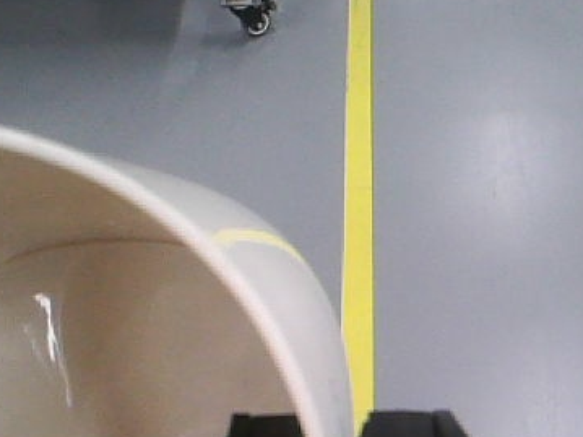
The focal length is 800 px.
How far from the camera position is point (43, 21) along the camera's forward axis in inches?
79.76

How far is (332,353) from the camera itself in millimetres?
141

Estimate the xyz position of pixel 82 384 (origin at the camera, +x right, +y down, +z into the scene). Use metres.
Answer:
(-0.052, 0.042, 0.205)

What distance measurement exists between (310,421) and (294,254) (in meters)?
0.096

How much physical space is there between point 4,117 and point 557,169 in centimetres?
114.9

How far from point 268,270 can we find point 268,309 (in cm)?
2.7

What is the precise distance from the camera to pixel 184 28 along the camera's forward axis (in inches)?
77.56

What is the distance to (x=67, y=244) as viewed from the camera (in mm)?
192

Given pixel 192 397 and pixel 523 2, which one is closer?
pixel 192 397

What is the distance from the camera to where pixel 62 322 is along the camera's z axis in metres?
0.202

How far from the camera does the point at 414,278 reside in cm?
137.9

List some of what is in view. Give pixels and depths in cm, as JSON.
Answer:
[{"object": "white bin", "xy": [67, 377], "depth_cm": 20.5}]

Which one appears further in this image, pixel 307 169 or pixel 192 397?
pixel 307 169

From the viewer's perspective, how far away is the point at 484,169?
5.110 feet

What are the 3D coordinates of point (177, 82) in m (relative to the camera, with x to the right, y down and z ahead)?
(-0.250, -0.302, 1.818)

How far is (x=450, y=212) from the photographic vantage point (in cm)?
148.4

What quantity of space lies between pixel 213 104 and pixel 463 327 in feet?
2.511

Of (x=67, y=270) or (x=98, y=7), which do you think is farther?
(x=98, y=7)
